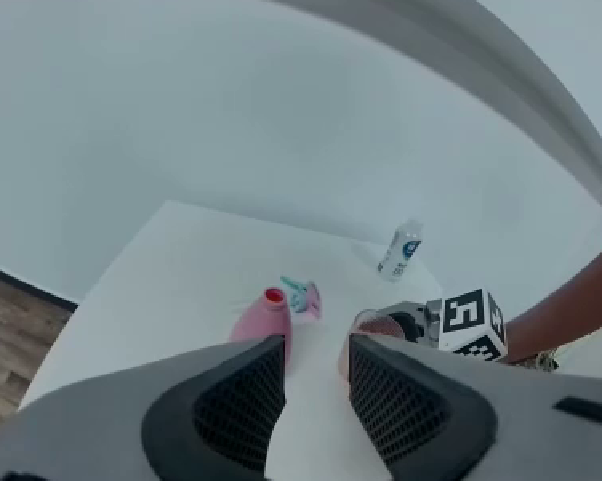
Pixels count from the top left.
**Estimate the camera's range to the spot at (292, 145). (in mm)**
632 millimetres

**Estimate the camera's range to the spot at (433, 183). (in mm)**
714 millimetres

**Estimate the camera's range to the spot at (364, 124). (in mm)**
610 millimetres

